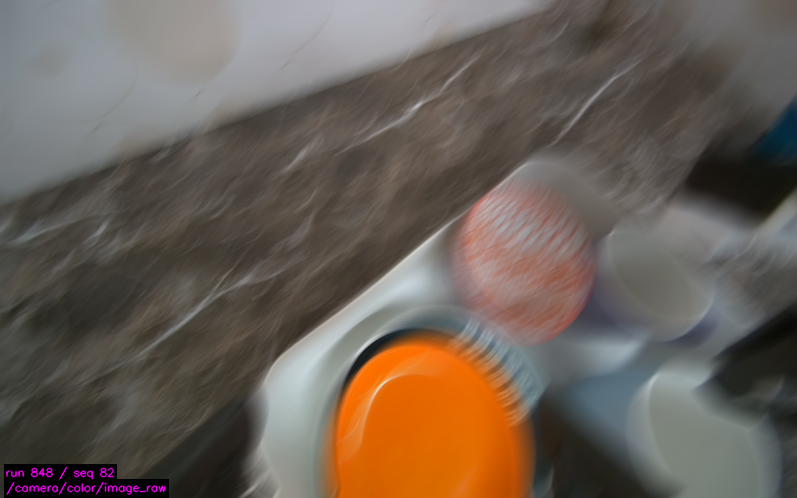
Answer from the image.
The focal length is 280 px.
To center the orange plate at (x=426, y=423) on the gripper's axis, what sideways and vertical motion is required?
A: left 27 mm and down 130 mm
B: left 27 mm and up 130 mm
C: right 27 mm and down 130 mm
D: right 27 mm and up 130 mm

C

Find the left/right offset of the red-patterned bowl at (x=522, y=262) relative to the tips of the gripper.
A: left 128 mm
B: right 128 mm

B

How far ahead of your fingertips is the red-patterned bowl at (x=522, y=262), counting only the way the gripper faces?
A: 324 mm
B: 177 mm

B

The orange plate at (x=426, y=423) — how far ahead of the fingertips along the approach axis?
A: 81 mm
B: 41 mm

A

